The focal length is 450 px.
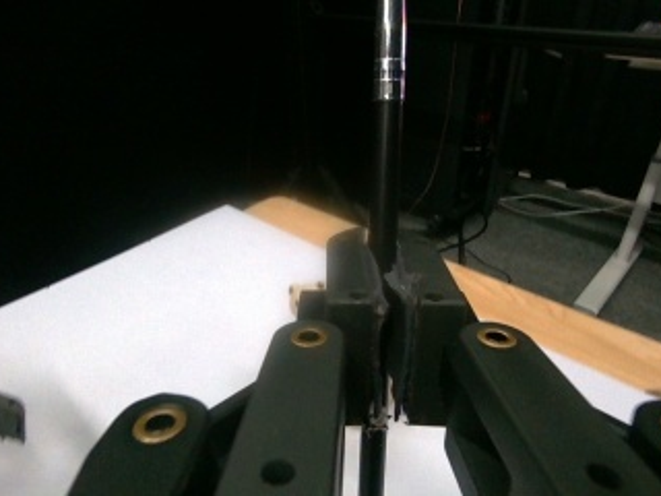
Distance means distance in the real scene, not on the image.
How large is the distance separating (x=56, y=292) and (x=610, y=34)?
1.00 metres

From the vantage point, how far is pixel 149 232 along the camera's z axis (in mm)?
1232

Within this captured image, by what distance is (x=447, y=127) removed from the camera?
60.15 inches

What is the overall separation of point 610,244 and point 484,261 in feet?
1.67

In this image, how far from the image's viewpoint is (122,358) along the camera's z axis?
39.6cm

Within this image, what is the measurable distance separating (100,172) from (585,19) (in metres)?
1.80

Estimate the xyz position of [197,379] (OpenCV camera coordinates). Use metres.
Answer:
(-0.112, 0.110, 0.375)

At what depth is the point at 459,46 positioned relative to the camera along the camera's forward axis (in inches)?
55.18

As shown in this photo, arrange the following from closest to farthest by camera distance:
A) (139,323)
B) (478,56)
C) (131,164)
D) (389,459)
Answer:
(389,459)
(139,323)
(131,164)
(478,56)

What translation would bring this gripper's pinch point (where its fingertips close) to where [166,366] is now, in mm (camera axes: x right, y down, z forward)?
(-151, 94, 275)

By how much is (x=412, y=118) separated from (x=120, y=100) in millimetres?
953

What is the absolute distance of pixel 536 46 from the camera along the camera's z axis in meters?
0.93

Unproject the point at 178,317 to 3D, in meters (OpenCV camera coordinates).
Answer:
(-0.149, 0.068, 0.440)

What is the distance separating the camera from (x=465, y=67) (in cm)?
142.0

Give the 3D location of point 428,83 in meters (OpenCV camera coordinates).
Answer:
(0.325, -0.544, 1.483)

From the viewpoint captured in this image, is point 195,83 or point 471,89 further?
point 471,89

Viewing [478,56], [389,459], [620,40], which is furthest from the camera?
[478,56]

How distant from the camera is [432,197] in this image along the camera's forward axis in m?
1.70

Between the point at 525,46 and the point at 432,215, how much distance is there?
0.84 meters

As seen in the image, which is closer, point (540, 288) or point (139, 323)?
point (139, 323)

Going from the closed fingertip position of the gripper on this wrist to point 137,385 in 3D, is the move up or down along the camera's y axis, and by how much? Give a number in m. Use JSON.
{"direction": "down", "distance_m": 0.106}

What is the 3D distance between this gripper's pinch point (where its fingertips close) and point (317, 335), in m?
0.04

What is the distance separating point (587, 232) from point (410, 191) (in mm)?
729

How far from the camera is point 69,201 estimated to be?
102.6 cm

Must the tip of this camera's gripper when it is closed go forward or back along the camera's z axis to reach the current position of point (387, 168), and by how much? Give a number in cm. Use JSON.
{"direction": "back", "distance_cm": 1.9}

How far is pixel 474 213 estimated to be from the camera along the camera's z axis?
6.272 ft

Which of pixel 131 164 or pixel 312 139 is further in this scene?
pixel 312 139
